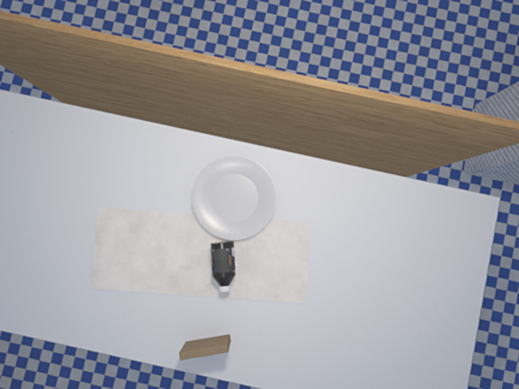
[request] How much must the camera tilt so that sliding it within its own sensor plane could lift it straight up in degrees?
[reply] 86
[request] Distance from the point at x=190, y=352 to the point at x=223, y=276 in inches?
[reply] 8.0
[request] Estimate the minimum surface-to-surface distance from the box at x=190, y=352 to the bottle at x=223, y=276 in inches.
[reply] 4.9
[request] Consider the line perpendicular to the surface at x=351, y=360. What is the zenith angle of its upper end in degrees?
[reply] 0
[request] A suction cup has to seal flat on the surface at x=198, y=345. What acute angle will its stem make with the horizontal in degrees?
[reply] 0
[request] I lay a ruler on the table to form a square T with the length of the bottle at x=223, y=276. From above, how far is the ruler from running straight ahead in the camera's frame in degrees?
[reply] 87
